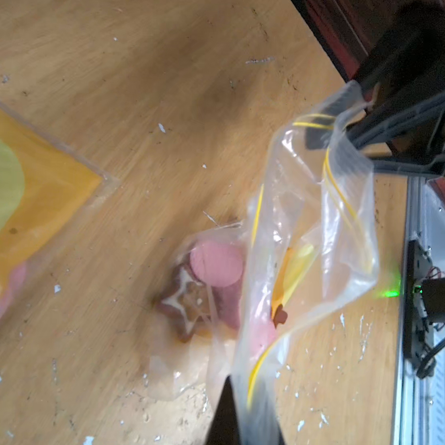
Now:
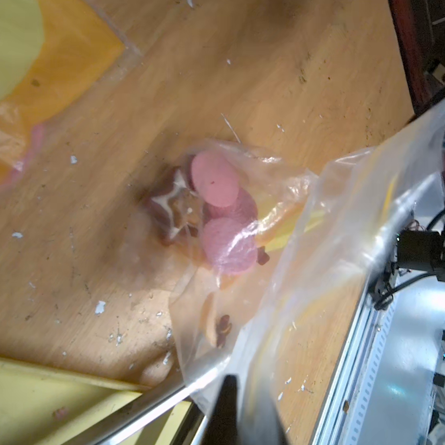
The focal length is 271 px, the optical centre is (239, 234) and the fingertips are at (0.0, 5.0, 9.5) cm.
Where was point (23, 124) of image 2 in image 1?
[0, 270]
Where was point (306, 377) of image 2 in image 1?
out of view
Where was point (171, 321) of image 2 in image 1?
[173, 444]
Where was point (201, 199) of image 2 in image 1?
[208, 286]
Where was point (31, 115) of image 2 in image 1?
[8, 260]
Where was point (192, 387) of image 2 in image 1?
out of view
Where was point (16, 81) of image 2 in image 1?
out of view
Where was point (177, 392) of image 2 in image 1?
out of view
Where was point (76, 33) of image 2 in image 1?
[55, 180]
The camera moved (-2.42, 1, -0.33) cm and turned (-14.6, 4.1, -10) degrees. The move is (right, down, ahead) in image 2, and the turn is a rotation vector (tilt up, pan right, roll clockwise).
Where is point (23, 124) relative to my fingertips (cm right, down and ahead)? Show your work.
Match in image 1: (0, 270)
Lens distortion: small
Without the rotation = (0, 270) rotated by (14.6, -4.1, 10) degrees = (-39, 153)
Disparity in x = -39 - 23 = -62 px
Pixels from centre = -39 - 239 = -278 px
Depth = (focal length × move right - pixels from centre × move ahead) / disparity = (271 × (-2.42) - (-278) × (-0.33)) / (-62) = (-655.82 - 91.74) / (-62) = -747.56 / (-62) = 12.1 cm
Right of the camera ≈ -9.7 cm
Down from the camera ≈ -4.7 cm
Offset = (right, down, depth) - fingertips = (-9.7, -4.7, 12.1) - (0.0, 5.0, 9.5) = (-9.7, -9.7, 2.6) cm
If I closed now, would that point be between the fingertips? no
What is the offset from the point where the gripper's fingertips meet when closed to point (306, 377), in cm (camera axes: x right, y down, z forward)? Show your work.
Match in image 1: out of view, so can't triangulate
Depth by eye ≈ 32.7 cm
Right of the camera ≈ 8.0 cm
Down from the camera ≈ 16.1 cm
Offset = (right, down, depth) - fingertips = (8.0, 16.1, 32.7) - (0.0, 5.0, 9.5) = (8.0, 11.1, 23.2) cm
If I closed now, would that point be between the fingertips? no
